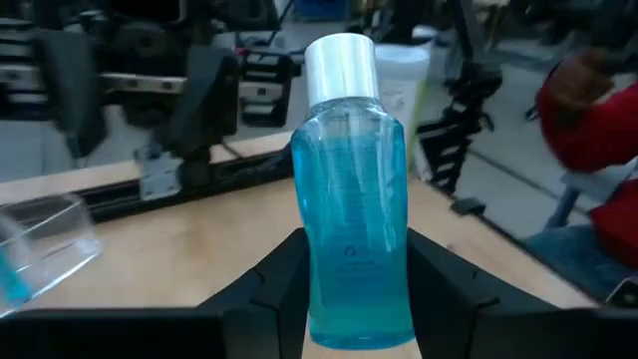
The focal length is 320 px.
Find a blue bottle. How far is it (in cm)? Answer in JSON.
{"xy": [351, 199], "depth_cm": 9.2}
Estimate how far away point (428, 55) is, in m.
0.462
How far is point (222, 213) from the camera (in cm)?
47.8
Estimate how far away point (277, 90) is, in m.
0.235
